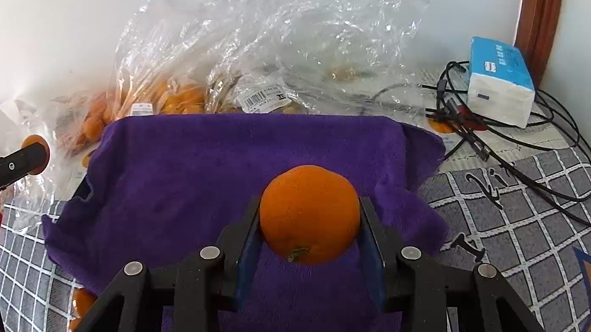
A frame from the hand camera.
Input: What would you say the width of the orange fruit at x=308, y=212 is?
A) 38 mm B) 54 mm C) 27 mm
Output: A)
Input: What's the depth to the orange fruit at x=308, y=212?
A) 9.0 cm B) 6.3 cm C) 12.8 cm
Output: A)
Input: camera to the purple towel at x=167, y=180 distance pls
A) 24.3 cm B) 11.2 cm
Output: A)
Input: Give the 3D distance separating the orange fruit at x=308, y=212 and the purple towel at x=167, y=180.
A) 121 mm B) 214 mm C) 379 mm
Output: B)
